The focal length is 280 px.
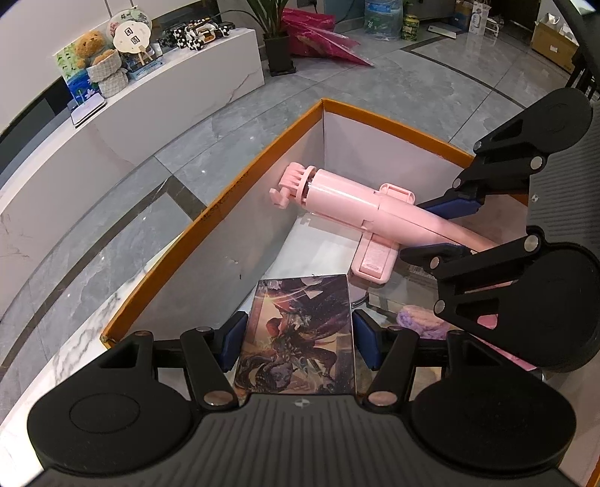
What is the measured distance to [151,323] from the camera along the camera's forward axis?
0.136 metres

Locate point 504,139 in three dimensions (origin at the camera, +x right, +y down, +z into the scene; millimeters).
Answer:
(110, -60, 114)

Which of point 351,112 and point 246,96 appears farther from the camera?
point 246,96

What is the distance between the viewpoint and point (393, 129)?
17.0cm

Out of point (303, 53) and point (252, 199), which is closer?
point (252, 199)

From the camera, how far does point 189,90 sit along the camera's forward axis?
0.911m

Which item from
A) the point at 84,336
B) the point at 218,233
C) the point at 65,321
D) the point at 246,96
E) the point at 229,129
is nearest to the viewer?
the point at 218,233

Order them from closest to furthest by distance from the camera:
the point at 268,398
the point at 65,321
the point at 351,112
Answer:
the point at 268,398 < the point at 351,112 < the point at 65,321

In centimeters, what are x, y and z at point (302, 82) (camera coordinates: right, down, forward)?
(0.4, -78.5, 114.8)

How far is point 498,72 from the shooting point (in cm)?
128.7

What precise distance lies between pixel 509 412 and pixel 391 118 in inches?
44.34

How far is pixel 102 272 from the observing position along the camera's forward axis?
73.1 centimetres

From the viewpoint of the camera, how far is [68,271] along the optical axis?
743 millimetres

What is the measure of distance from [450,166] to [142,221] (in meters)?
0.901

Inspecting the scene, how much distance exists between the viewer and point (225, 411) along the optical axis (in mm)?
56

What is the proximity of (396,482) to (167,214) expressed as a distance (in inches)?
35.84

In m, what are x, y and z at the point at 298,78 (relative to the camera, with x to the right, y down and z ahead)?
(-0.015, -0.836, 1.177)

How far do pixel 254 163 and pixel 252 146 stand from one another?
0.853 m

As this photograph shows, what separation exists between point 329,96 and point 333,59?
1.460ft

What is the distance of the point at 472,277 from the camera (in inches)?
4.36

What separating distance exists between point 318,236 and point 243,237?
0.056 m

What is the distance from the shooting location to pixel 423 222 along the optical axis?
0.162m

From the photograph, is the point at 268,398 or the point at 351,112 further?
the point at 351,112
